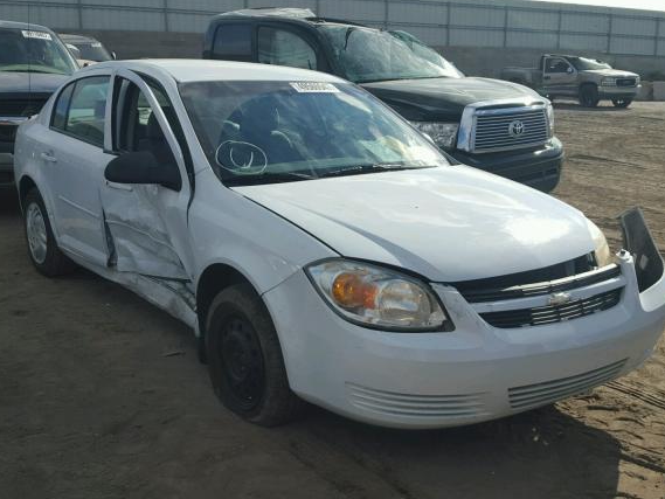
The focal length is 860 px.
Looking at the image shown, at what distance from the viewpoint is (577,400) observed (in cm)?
432

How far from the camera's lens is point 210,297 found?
4.25 m

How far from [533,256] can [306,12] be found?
7102mm

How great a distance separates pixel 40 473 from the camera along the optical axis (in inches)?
140

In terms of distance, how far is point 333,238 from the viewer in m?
3.60

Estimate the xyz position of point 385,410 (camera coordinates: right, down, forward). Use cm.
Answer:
(21, 64, 341)

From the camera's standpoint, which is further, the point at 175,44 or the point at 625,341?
the point at 175,44

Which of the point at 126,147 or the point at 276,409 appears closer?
the point at 276,409

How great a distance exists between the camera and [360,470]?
3.59m

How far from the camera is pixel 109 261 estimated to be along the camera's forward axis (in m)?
5.26

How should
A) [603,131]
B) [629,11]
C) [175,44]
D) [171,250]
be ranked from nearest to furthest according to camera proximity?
[171,250], [603,131], [175,44], [629,11]

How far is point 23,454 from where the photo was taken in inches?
147

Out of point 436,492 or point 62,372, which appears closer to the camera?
point 436,492

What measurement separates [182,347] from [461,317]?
2207 mm

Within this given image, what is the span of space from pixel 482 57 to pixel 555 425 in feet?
125

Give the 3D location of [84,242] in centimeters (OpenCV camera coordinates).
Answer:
(-161, -5, 558)

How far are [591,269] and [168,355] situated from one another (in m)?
2.43

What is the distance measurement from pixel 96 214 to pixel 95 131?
0.60 meters

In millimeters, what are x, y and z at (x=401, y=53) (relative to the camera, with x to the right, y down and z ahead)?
(735, -2095, 9194)

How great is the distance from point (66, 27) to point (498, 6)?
67.2 feet

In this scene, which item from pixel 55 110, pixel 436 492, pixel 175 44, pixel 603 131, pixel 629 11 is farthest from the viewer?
pixel 629 11

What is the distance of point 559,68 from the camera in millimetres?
28179

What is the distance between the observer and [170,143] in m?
4.55
